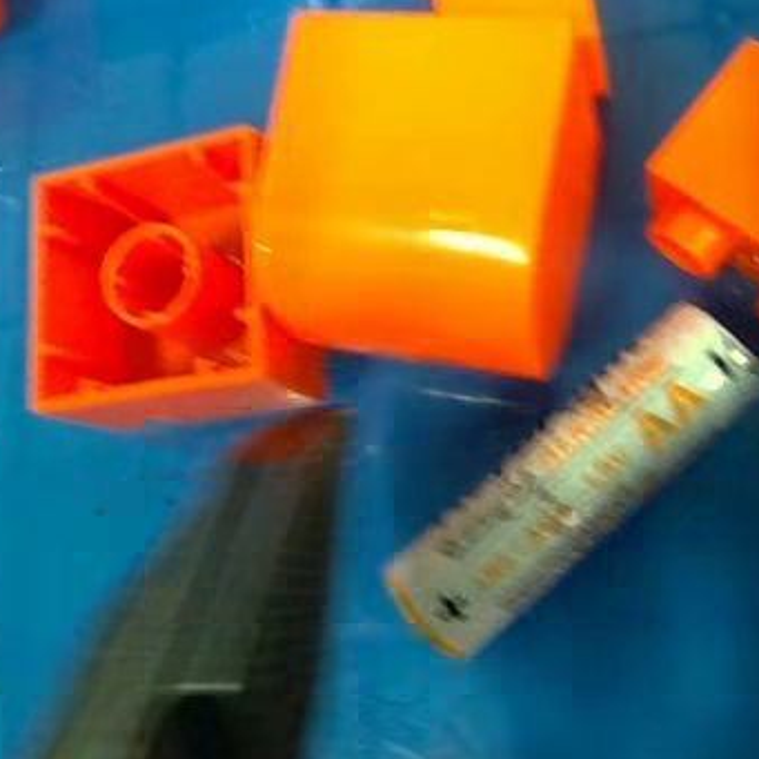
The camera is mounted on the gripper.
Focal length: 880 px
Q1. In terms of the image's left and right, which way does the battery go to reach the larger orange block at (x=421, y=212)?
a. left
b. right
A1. a

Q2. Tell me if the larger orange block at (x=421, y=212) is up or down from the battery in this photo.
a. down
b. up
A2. b

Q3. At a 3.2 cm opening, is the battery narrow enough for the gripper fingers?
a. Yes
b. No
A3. a

